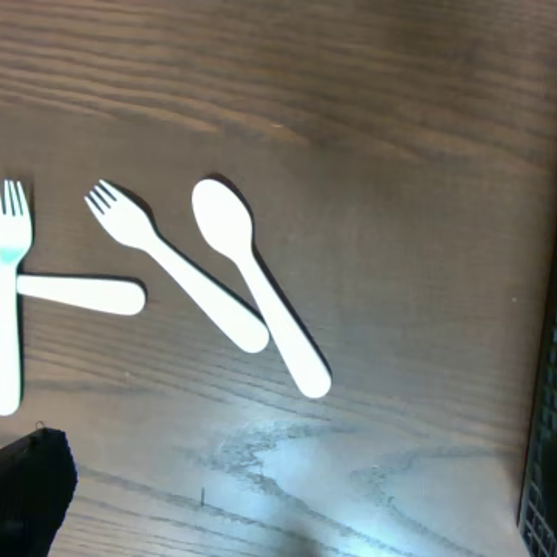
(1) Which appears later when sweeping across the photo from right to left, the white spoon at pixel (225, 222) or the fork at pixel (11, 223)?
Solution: The fork.
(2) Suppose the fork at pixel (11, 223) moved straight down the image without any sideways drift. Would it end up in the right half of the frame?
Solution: No.
